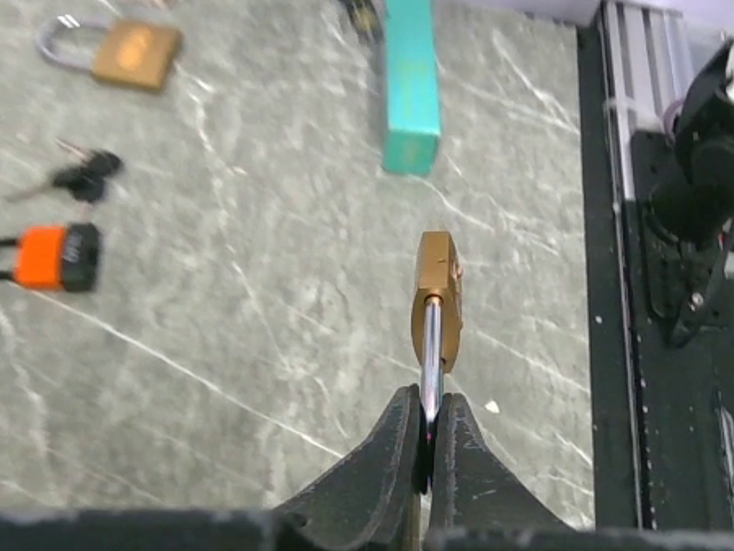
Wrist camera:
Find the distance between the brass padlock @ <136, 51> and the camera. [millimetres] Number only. 500
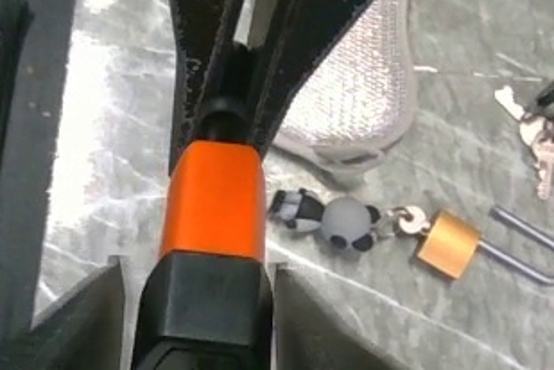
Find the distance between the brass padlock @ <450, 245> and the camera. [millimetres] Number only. 376
